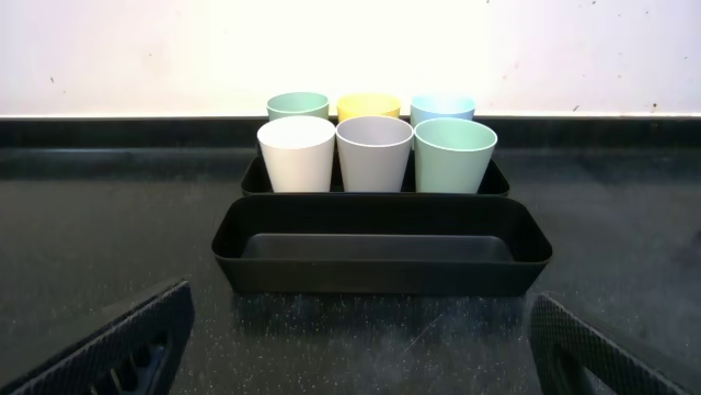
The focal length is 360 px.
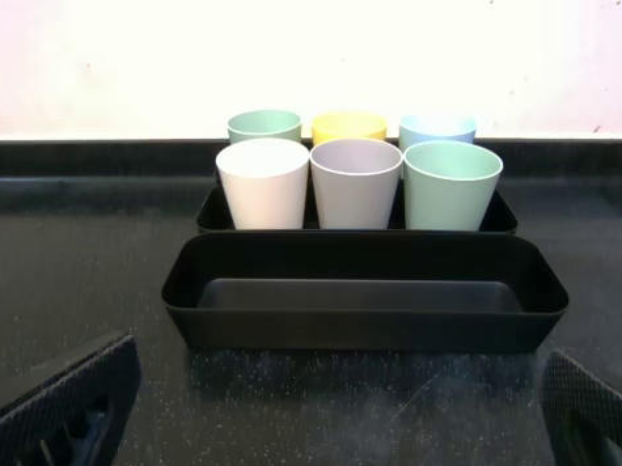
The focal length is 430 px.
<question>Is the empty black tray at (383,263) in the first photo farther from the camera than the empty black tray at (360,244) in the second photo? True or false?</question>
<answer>False</answer>
